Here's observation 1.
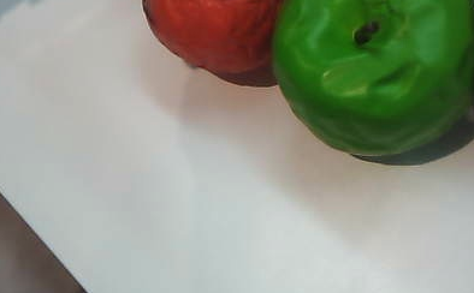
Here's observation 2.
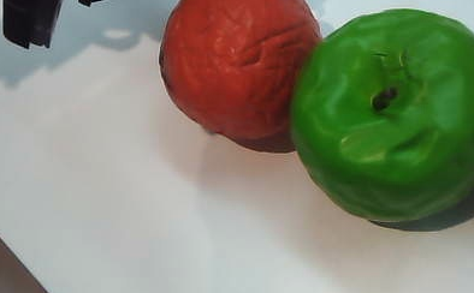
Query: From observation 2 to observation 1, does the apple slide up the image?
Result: Yes
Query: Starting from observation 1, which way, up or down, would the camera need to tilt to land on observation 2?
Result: Up
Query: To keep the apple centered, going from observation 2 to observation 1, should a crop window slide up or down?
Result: Up
